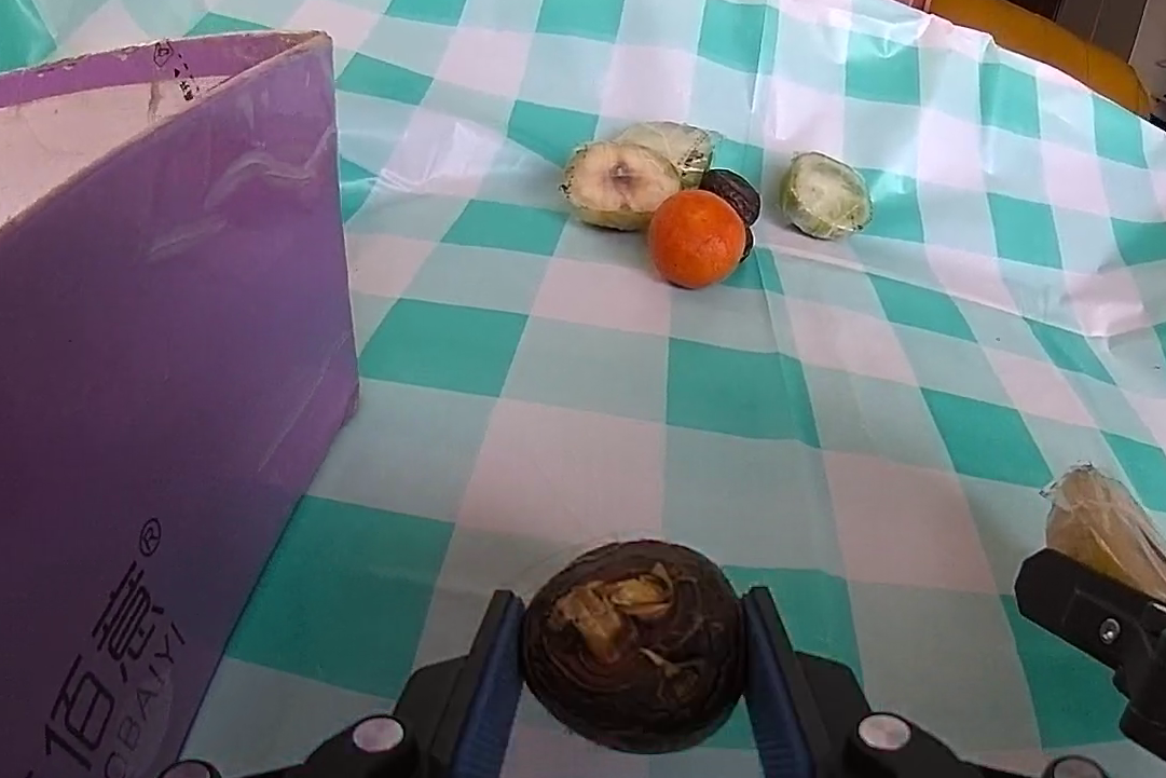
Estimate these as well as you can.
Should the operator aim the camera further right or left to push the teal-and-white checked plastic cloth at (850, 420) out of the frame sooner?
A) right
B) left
B
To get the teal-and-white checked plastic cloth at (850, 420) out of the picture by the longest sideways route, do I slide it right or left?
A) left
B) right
A
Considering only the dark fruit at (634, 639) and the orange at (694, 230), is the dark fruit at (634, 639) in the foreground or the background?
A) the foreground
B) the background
A
